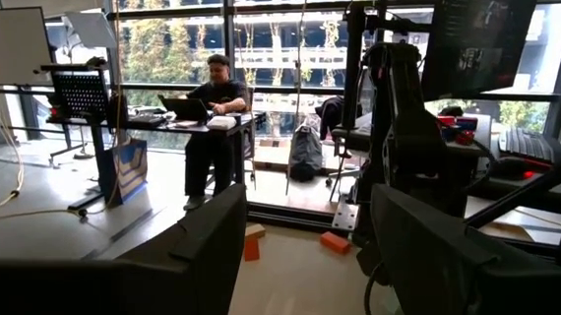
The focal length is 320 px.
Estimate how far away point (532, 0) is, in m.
1.05
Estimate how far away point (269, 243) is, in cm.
68.3
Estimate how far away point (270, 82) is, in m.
3.38
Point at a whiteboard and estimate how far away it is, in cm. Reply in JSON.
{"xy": [7, 30], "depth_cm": 347.4}
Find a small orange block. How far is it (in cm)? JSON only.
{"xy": [333, 241], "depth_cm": 66.6}
